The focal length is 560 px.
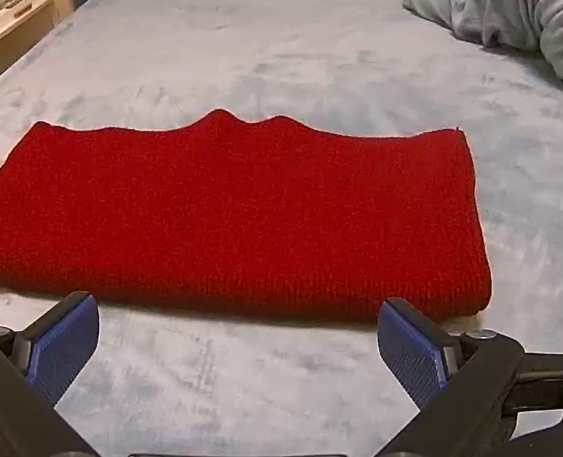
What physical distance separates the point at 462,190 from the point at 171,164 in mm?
303

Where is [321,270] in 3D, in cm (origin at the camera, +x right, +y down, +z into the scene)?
(3.3, 3.5, 46.2)

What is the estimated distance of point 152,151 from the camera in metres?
0.618

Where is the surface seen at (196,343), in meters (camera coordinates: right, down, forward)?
(-0.068, 0.093, 0.444)

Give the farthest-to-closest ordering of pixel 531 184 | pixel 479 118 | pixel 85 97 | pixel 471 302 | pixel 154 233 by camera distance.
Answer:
pixel 85 97, pixel 479 118, pixel 531 184, pixel 154 233, pixel 471 302

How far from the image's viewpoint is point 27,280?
0.471m

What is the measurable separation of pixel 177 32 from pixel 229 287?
2.661ft

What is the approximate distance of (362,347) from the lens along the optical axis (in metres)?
0.433

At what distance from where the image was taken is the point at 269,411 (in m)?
0.390

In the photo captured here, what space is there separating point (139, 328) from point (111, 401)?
0.077 metres

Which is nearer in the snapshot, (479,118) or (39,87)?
(479,118)

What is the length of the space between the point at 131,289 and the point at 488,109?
0.557 m

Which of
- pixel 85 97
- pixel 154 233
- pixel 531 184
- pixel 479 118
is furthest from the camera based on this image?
pixel 85 97

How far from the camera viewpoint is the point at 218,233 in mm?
501

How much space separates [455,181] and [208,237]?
248mm

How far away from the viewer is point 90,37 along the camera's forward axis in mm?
1111

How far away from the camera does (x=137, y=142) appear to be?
0.634 metres

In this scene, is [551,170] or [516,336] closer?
[516,336]

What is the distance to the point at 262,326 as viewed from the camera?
1.499 feet

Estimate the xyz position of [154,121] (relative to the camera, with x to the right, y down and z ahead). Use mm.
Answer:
(-178, -149, 761)

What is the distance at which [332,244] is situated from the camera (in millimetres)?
490

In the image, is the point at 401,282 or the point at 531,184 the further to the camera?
the point at 531,184

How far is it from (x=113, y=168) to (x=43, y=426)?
55.3cm
